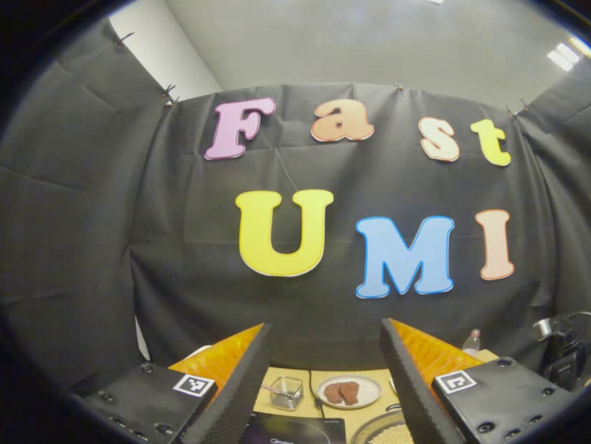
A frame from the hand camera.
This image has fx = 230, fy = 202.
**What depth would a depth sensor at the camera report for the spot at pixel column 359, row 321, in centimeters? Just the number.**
73.1

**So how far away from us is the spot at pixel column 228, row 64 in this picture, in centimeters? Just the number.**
246.0

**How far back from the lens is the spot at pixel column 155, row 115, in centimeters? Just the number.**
98.5

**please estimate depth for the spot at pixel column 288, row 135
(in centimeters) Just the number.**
96.8

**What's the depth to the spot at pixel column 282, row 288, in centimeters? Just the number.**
79.7

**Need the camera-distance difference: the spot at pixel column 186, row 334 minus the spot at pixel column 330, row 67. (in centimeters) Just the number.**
-149.6

